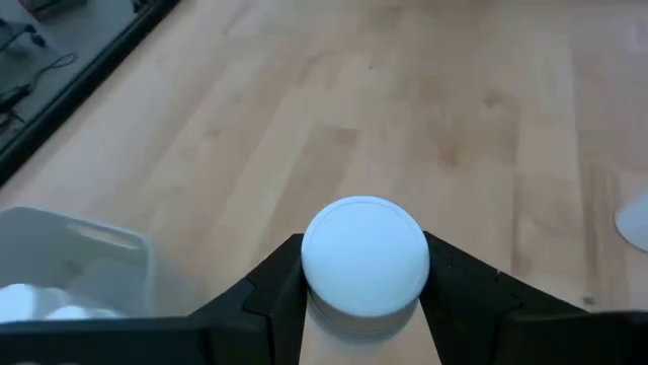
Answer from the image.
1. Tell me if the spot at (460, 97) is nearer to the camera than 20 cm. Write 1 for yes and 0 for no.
0
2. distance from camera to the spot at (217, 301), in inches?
2.5 in
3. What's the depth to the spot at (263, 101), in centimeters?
35.8 cm
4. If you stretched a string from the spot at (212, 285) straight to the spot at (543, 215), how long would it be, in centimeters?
25.9 cm
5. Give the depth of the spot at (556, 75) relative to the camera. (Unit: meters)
0.319 m
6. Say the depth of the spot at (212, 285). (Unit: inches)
10.0 in
